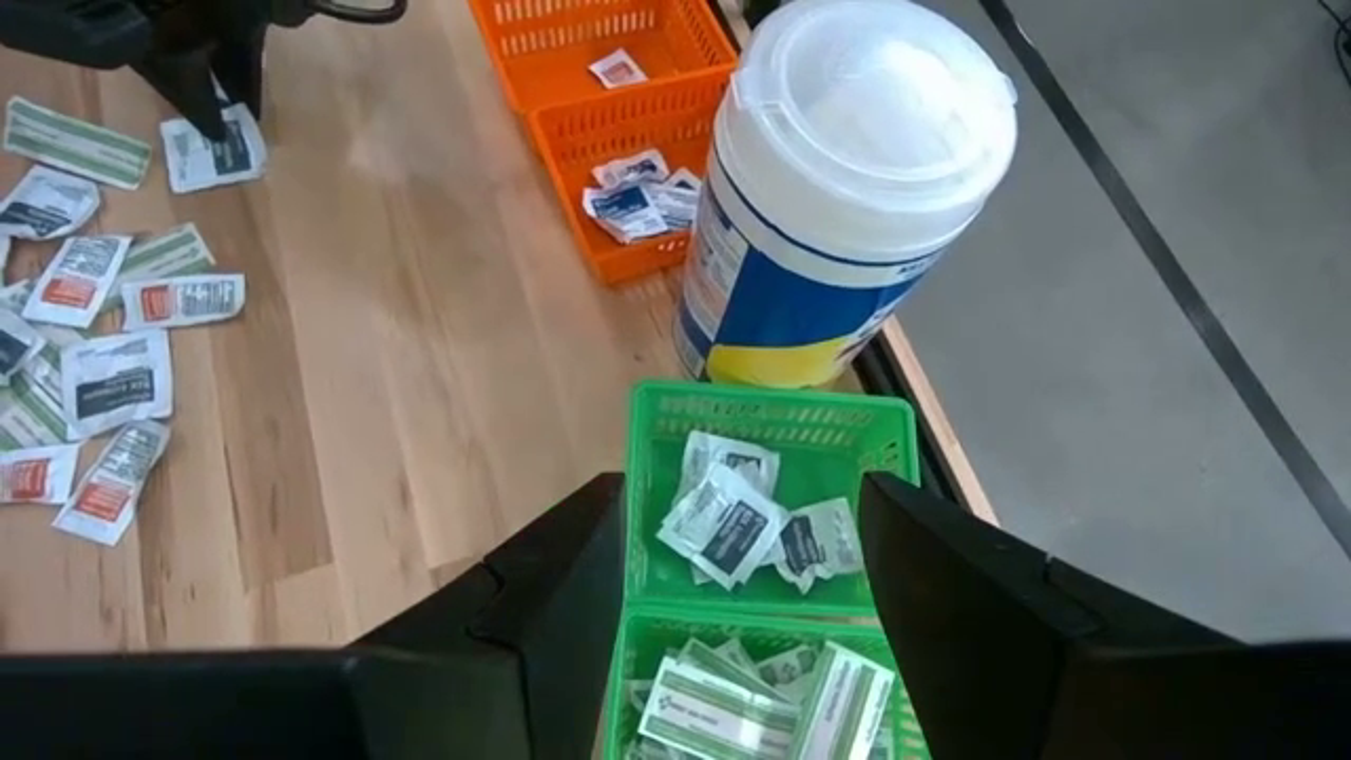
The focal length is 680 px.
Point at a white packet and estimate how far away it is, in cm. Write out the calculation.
Position in the image: (96, 516)
Edge pixels: (93, 465), (138, 495)
Apparent size = sqrt((138 - 93)**2 + (495 - 465)**2) = 54 px
Physical size ~ 2.9 cm
Depth = focal length * physical size / apparent size = 680 * 2.9 / 54 = 36.5 cm
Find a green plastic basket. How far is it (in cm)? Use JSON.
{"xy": [841, 433], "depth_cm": 39.5}
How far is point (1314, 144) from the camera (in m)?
1.897
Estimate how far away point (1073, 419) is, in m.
1.459
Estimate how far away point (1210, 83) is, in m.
1.936
